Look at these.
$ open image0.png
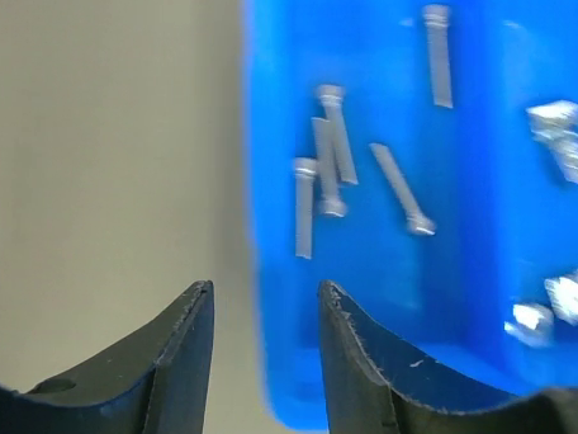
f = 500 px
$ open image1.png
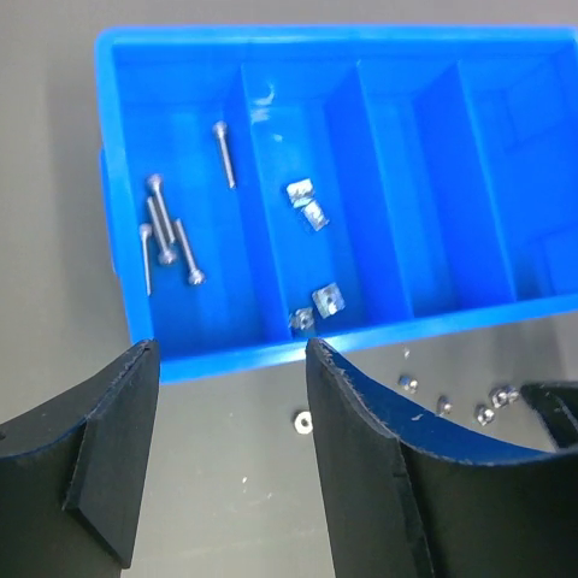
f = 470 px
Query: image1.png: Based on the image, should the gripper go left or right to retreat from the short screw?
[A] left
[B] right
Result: B
